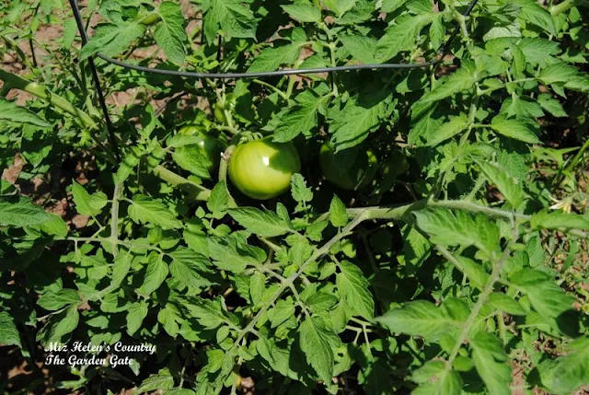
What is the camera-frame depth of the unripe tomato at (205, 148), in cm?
145.9
